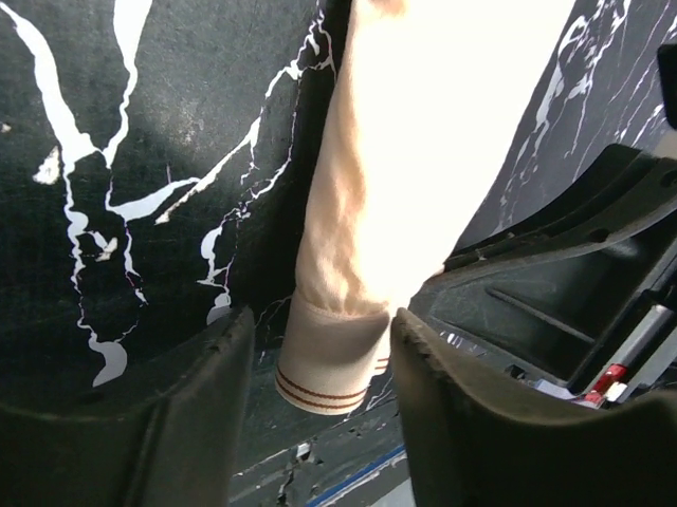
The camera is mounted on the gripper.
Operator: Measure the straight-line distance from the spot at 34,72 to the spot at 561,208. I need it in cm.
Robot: Approx. 19.7 centimetres.
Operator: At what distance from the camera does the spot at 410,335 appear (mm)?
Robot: Approx. 114 millimetres.
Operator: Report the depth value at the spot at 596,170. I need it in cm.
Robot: Approx. 20.5 centimetres.
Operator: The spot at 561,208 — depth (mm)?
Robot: Approx. 204 millimetres.
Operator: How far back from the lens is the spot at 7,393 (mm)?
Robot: Approx. 106 millimetres.
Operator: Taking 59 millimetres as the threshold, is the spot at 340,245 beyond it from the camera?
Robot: Yes.
